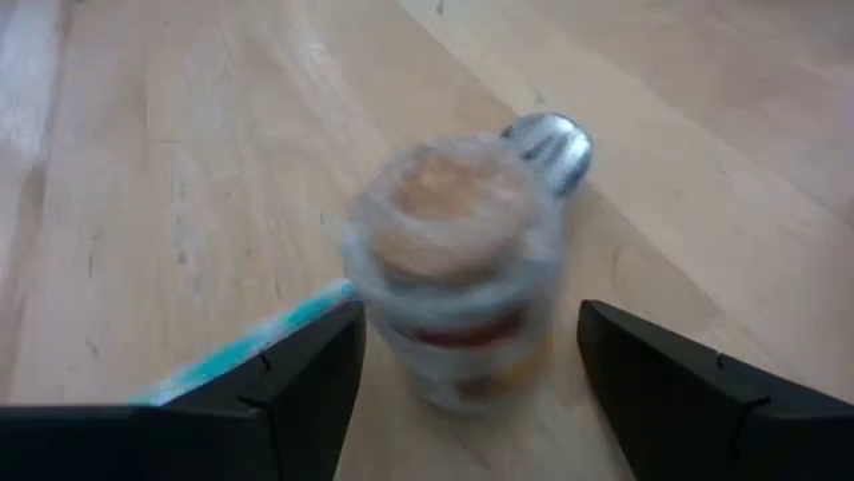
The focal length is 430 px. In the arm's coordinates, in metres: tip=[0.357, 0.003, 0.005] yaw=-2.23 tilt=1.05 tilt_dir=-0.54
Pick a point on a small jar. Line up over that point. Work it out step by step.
Small jar: at (454, 289)
Spot straight below the gripper: (470, 316)
Offset right in the image: about 0.000 m
Offset up in the image: about -0.010 m, ignoring height (the point only appears above the landing spot because of the viewpoint)
Image right, in the arm's axes = (cos(yaw), sin(yaw)) = (cos(-2.23), sin(-2.23)) = (-0.612, -0.790)
Image up, in the arm's axes = (-sin(yaw), cos(yaw)) = (0.790, -0.612)
Move = offset right * image right + offset up * image up = 0.000 * (-0.612, -0.790) + (-0.010) * (0.790, -0.612) = (-0.008, 0.006) m
New position = tip + move = (0.357, 0.003) + (-0.008, 0.006) = (0.349, 0.009) m
Distance to move = sqrt((-0.008)^2 + 0.006^2) = 0.010 m
Lined up to begin with (within 0.02 m)? 0.010 < 0.02, so yes
